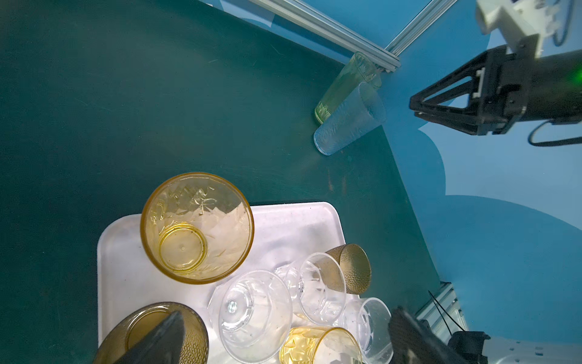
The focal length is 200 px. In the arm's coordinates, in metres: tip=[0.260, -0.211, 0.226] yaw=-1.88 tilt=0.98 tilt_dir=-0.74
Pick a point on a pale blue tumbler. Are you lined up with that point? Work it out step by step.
Pale blue tumbler: at (358, 115)
Where the gripper would land, going straight down: (196, 300)
Gap right in the picture ~ 0.216 m
Gap up in the picture ~ 0.287 m
Picture right, in the arm's axes = (cos(yaw), sin(yaw)) = (cos(-1.88), sin(-1.88)) = (-0.304, -0.953)
Picture up, in the arm's axes = (-sin(yaw), cos(yaw)) = (0.953, -0.304)
Move = gap right * picture right + gap up * picture up = 0.216 * (-0.304, -0.953) + 0.287 * (0.953, -0.304) = (0.208, -0.293) m
New position = tip + move = (0.260, -0.211) + (0.208, -0.293) = (0.468, -0.504) m
Distance to move = sqrt(0.208**2 + (-0.293)**2) = 0.359 m
Lined up (within 0.02 m)? 0.359 >= 0.02, so no
